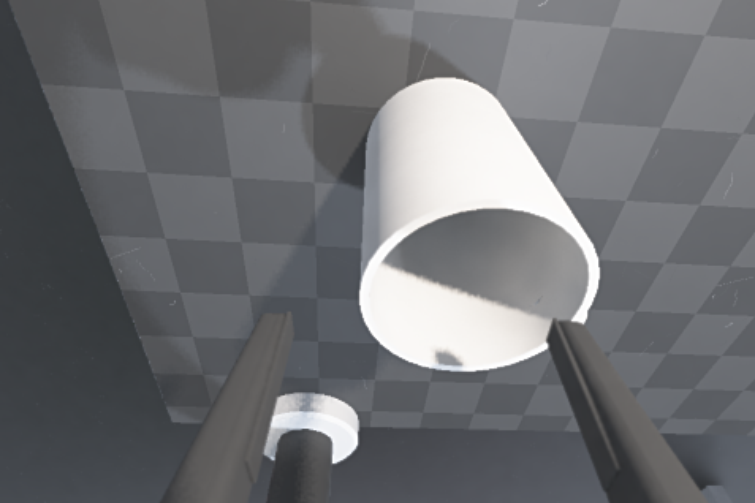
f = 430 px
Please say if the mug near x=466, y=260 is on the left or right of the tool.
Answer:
Right.
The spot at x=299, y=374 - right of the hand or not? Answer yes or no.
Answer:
No.
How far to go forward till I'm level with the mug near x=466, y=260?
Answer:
8.8cm.
